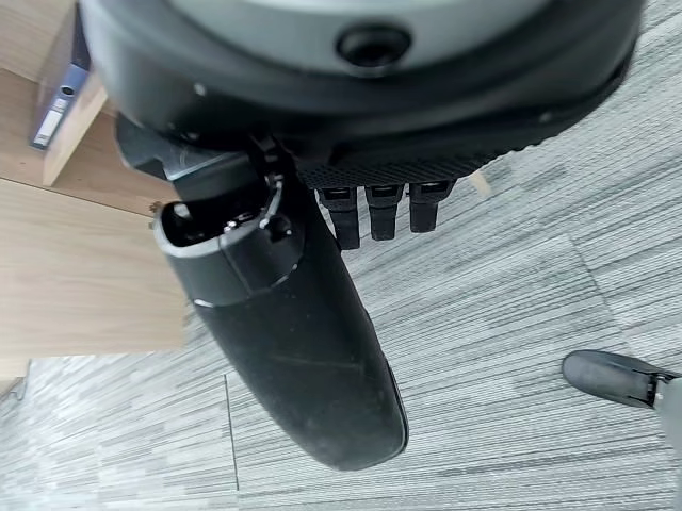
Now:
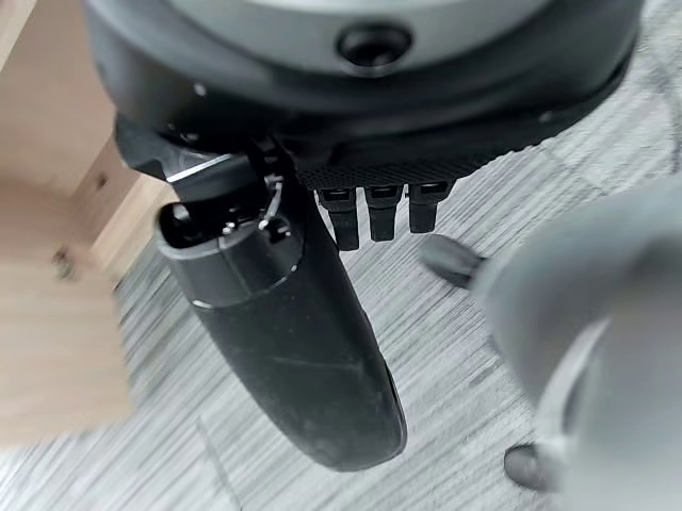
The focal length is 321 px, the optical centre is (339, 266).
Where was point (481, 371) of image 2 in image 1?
[447, 467]
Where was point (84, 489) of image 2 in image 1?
[140, 380]
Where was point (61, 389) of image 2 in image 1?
[133, 320]
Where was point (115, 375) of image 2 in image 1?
[174, 317]
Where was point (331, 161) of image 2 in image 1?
on the gripper
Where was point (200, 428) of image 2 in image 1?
[224, 383]
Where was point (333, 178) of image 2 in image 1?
on the gripper
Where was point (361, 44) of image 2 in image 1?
on the gripper
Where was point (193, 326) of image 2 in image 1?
hidden
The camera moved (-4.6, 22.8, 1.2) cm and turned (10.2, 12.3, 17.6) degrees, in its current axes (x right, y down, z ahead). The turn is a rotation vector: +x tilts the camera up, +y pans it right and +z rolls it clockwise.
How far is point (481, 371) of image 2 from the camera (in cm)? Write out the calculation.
Match in image 1: (447, 467)
Lens distortion: small
With the camera's turn undone = (447, 467) rotated by (-10.2, -12.3, -17.6) degrees = (450, 501)
Shift in y = 501 - 371 = 130 px
Pixels from centre = 501 - 266 = 235 px
Depth = (focal length * move down - pixels from centre * move ahead) / shift = (321 * 22.8 - 235 * 1.2) / 130 = (7318.8 - 282) / 130 = 7036.8 / 130 = 54.1 cm
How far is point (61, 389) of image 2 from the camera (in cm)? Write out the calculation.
Match in image 1: (133, 320)
Lens distortion: small
With the camera's turn undone = (133, 320) rotated by (-10.2, -12.3, -17.6) degrees = (43, 487)
Shift in y = 487 - 389 = 98 px
Pixels from centre = 487 - 266 = 221 px
Depth = (focal length * move down - pixels from centre * move ahead) / shift = (321 * 22.8 - 221 * 1.2) / 98 = (7318.8 - 265.2) / 98 = 7053.6 / 98 = 72.0 cm
